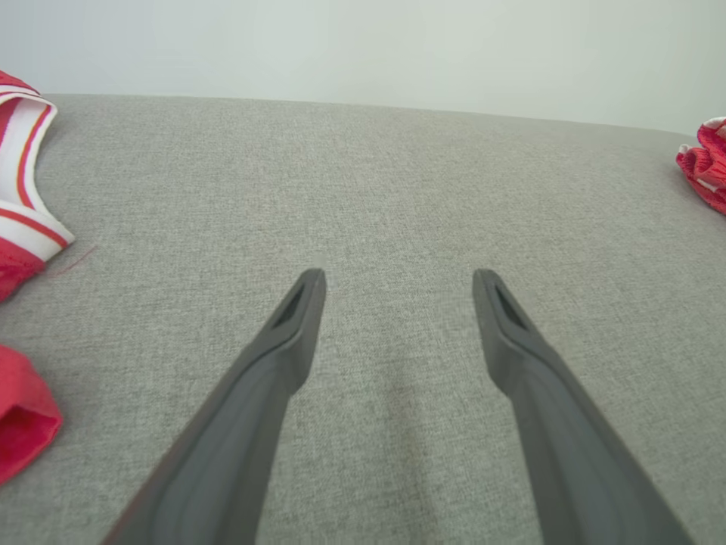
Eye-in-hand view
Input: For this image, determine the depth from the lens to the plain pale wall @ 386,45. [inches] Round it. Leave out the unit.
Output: 17
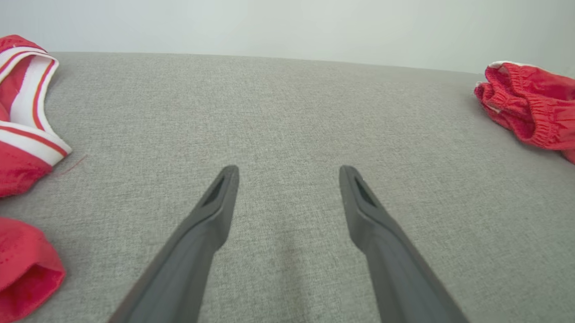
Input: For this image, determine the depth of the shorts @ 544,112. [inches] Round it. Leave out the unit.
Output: 11
